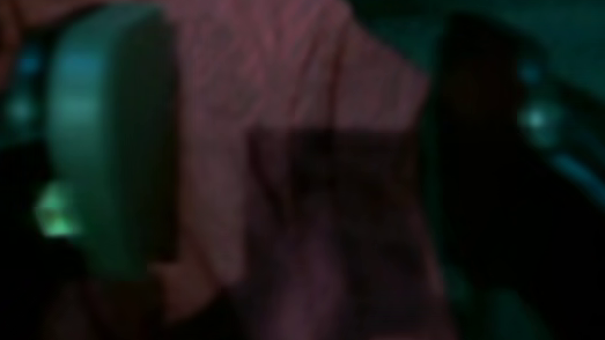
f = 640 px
Prompt: Checking: how far is pixel [360, 245] from my camera right now? No need to be exact. Reply in plain English.
Response: From the viewpoint of this photo, pixel [360, 245] is 112 millimeters away.

Prompt: Find the distance between pixel [448, 0] and pixel [418, 78]. No need to be exact. Reply in plain English.
Response: The 3D distance between pixel [448, 0] and pixel [418, 78] comes to 26 millimeters.

Prompt: Tell me how far into the scene pixel [209, 283] sits, measured from the camera. No need to be exact. Reply in plain English.
Response: The camera is separated from pixel [209, 283] by 115 millimeters.

Prompt: What's the distance to pixel [448, 0] from the camera position? No need to be exact. Reply in plain English.
Response: In camera coordinates, pixel [448, 0] has a depth of 126 millimeters.

Prompt: Kindly provide the distance between pixel [209, 283] and pixel [360, 245]. No need to be exact. Reply in plain English.
Response: The straight-line distance between pixel [209, 283] and pixel [360, 245] is 27 millimeters.

Prompt: Estimate the distance from the camera to pixel [203, 228]. No need to be exact. Reply in plain English.
Response: The camera is separated from pixel [203, 228] by 113 millimeters.

Prompt: How far is it from pixel [519, 332] over to pixel [203, 228]? No need to be exact. Reply in plain English.
Response: The estimated distance from pixel [203, 228] to pixel [519, 332] is 61 millimeters.

Prompt: I'd like the distance from the camera to pixel [185, 307]. No need to be exact. Reply in plain English.
Response: The z-distance from the camera to pixel [185, 307] is 115 millimeters.

